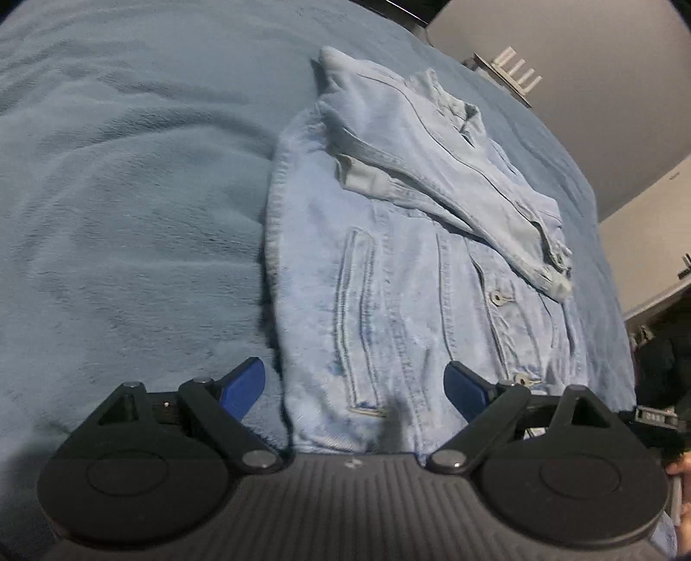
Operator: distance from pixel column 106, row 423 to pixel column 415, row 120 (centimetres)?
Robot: 42.2 cm
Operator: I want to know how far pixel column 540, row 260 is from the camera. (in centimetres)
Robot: 44.9 cm
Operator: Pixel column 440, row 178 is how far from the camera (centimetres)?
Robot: 34.8 cm
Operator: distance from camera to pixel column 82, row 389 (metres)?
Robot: 0.114 m
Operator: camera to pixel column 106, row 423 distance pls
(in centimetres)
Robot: 6.7 cm
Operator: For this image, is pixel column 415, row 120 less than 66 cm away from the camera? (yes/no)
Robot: Yes
